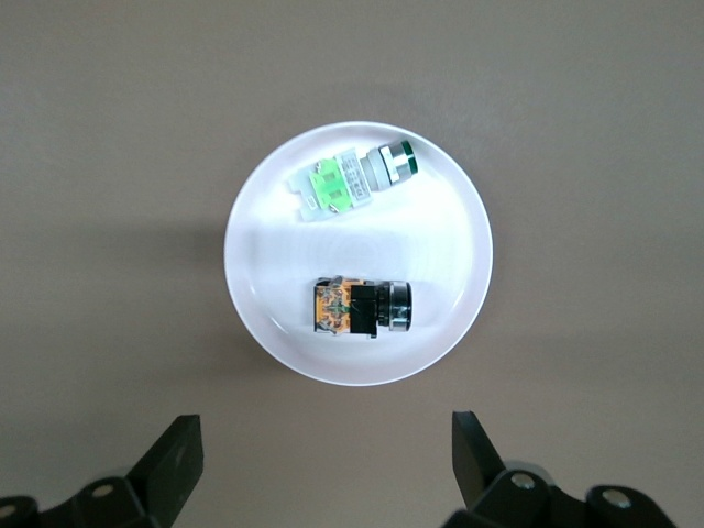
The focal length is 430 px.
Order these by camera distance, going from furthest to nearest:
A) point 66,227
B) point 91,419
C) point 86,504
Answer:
point 91,419 > point 66,227 > point 86,504

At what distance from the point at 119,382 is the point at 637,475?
0.423m

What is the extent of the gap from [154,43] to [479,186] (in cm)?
24.2

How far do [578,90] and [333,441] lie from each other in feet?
1.034

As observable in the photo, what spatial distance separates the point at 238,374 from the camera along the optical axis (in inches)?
12.89

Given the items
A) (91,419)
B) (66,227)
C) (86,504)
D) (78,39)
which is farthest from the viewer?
(91,419)

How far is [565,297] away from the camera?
318mm

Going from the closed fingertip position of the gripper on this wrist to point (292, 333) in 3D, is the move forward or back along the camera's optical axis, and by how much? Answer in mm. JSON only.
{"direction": "forward", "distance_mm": 154}

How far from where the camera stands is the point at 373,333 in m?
0.291

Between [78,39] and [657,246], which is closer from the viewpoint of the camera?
[78,39]

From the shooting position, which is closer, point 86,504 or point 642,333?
point 86,504

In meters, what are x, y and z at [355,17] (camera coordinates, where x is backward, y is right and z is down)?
(-0.281, 0.001, -0.165)

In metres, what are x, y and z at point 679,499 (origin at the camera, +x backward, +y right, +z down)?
(-0.351, 0.269, 0.194)

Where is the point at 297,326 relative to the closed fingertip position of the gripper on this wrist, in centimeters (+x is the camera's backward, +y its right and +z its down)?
(-15.5, -3.2, -1.5)

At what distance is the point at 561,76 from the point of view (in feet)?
0.946

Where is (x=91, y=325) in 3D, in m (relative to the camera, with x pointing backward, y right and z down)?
(-0.319, -0.198, 0.045)

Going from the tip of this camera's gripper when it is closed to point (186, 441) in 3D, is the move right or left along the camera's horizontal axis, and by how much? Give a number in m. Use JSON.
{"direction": "left", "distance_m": 0.043}

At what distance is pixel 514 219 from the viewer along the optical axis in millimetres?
307

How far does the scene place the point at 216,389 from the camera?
0.330 metres

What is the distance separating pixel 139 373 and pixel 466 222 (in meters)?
0.271

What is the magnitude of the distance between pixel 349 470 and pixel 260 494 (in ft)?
0.251

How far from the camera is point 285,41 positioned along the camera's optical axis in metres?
0.283

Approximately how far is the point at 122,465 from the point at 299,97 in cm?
32.0

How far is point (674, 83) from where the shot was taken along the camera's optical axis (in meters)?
0.290

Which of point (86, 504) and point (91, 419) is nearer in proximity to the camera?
point (86, 504)

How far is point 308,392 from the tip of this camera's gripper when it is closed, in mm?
173

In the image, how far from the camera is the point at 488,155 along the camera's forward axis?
0.298 m
